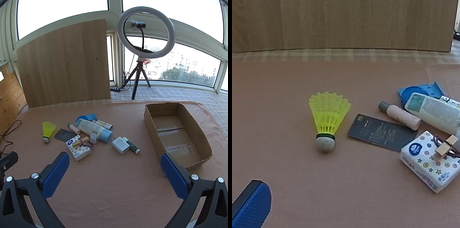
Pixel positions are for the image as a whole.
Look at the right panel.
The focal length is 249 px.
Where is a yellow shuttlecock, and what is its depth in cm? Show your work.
Location: (327, 119)
Edge pixels: (315, 138), (333, 93)
Size in pixels = √((333 − 315)² + (138 − 93)²) = 48 px
Real size ≈ 7.0 cm
Distance = focal length × real size / size in pixels = 249 × 7.0 / 48 = 36.3 cm
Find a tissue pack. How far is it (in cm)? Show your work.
Location: (432, 160)
Edge pixels: (417, 175), (447, 143)
Size in pixels = √((447 − 417)² + (175 − 143)²) = 44 px
Real size ≈ 5.7 cm
Distance = focal length × real size / size in pixels = 249 × 5.7 / 44 = 32.3 cm
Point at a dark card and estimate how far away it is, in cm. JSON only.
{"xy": [380, 132], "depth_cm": 37.7}
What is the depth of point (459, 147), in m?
0.355
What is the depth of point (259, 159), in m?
0.332
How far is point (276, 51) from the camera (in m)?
0.530
